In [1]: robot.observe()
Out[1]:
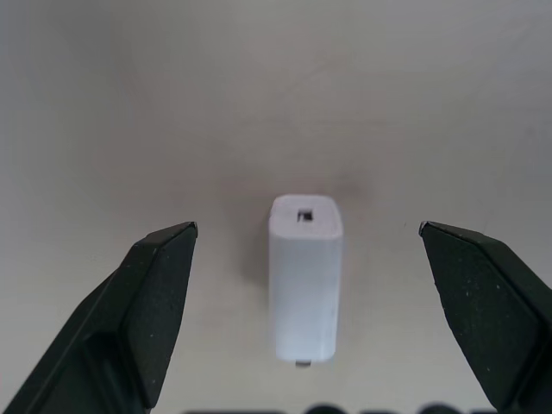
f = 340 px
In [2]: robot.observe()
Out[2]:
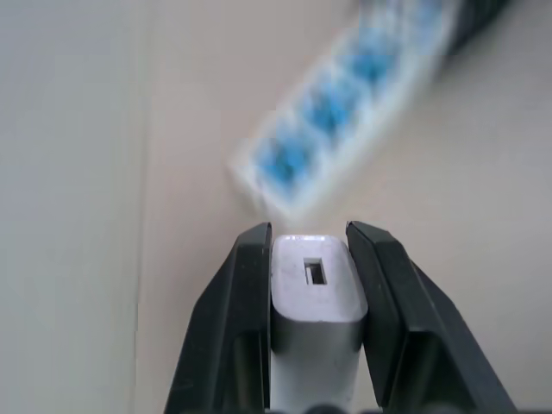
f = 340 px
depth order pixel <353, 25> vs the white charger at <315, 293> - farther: Pixel <353, 25>.
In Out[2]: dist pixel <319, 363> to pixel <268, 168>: 17 centimeters.
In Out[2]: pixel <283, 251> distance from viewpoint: 9 centimeters.
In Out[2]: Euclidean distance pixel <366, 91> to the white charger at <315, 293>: 19 centimeters.
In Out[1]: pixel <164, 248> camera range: 8 centimeters.
